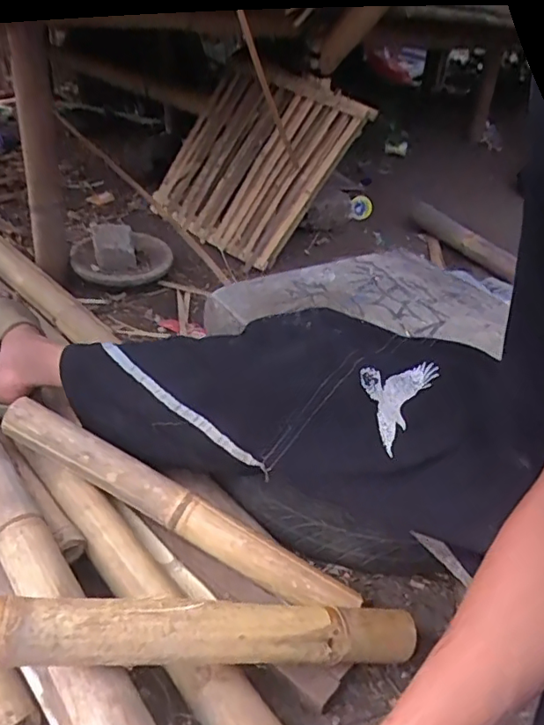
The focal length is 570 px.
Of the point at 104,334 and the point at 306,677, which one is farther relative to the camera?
the point at 104,334

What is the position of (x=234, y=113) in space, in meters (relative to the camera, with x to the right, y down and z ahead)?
(-0.103, -0.688, 1.584)

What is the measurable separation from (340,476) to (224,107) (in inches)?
52.68

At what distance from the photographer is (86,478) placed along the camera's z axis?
0.76 meters

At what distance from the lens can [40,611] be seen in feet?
1.62

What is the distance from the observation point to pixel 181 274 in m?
1.43

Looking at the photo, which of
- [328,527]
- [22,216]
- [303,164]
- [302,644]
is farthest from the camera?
[22,216]

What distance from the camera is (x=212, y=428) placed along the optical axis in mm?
691

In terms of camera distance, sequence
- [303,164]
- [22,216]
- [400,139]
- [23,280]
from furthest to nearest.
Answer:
[400,139], [22,216], [303,164], [23,280]

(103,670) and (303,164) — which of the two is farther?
(303,164)

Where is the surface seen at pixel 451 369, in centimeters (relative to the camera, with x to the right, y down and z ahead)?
(17.5, 0.7, 56.0)

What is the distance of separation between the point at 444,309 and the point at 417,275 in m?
0.11

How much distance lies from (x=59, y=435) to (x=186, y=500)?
191mm

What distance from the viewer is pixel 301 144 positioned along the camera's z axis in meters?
1.48

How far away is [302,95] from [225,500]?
3.766ft

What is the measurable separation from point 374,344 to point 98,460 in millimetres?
398

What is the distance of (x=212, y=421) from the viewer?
68.6 centimetres

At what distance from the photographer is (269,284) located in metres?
0.89

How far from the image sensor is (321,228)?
168.4 centimetres

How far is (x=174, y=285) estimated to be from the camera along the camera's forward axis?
1.40m

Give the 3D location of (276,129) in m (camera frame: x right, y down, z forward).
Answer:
(0.013, -0.615, 1.512)

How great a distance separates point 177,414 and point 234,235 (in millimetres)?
940

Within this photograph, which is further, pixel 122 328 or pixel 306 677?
pixel 122 328
